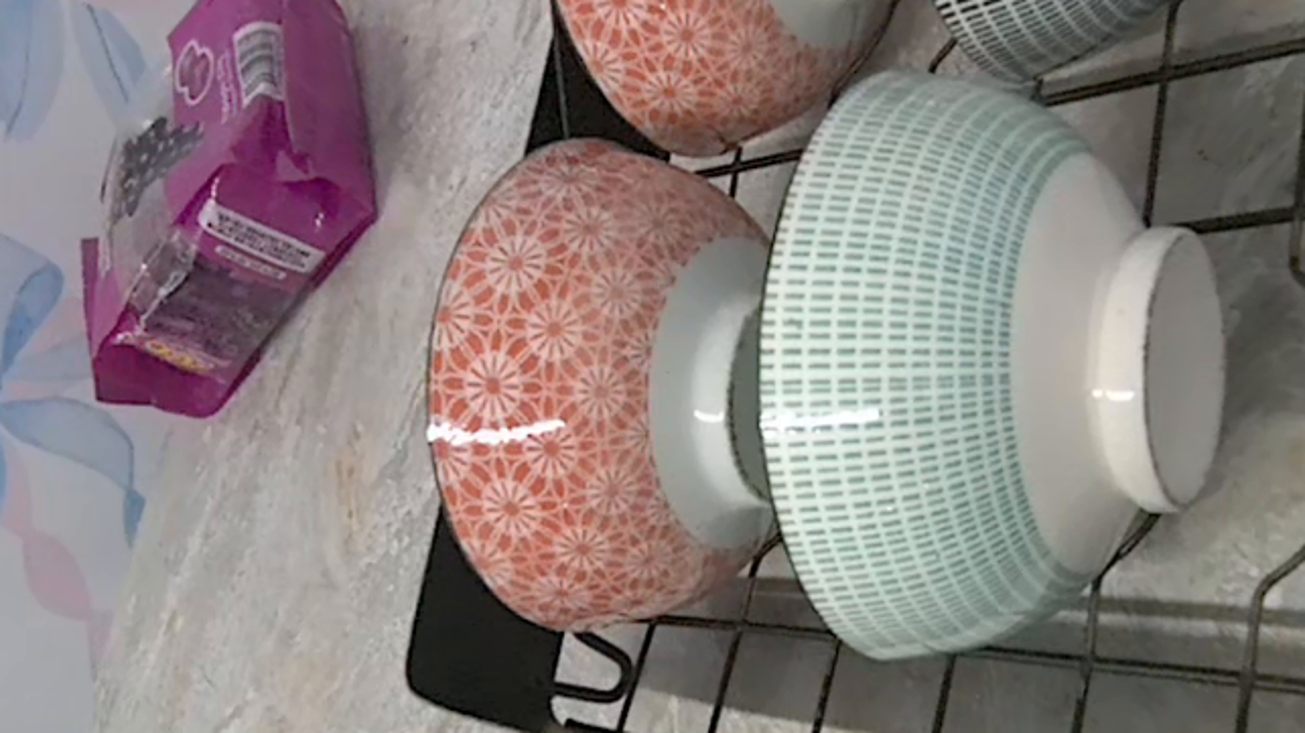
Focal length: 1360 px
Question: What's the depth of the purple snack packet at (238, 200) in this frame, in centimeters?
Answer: Approximately 57.4cm.

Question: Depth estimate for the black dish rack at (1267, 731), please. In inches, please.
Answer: Approximately 11.2in.

